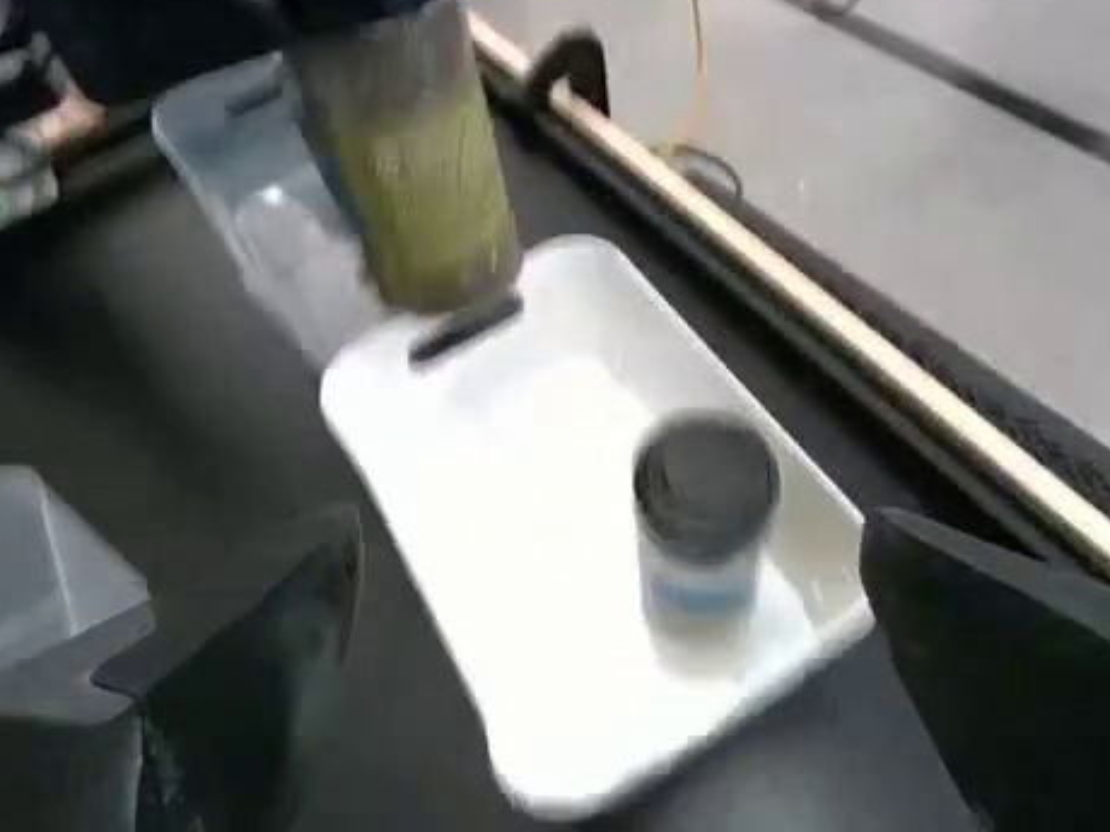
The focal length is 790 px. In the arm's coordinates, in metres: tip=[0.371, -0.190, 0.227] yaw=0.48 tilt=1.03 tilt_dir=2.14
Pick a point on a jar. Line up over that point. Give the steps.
Jar: at (708, 473)
Spot straight below the gripper: (655, 776)
Gap right in the picture ≈ 0.024 m
Gap up in the picture ≈ 0.075 m
Picture right, in the arm's axes = (cos(yaw), sin(yaw)) = (cos(0.48), sin(0.48)) = (0.887, 0.462)
Picture up, in the arm's axes = (-sin(yaw), cos(yaw)) = (-0.462, 0.887)
Move = gap right · picture right + gap up · picture up = 0.024 · (0.887, 0.462) + 0.075 · (-0.462, 0.887) = (-0.013, 0.078) m
Goal = tip + move = (0.371, -0.190) + (-0.013, 0.078) = (0.358, -0.112) m
Length of the move = √((-0.013)² + 0.078²) = 0.079 m
Lined up before moving (within 0.02 m)? 0.079 ≥ 0.02, so no
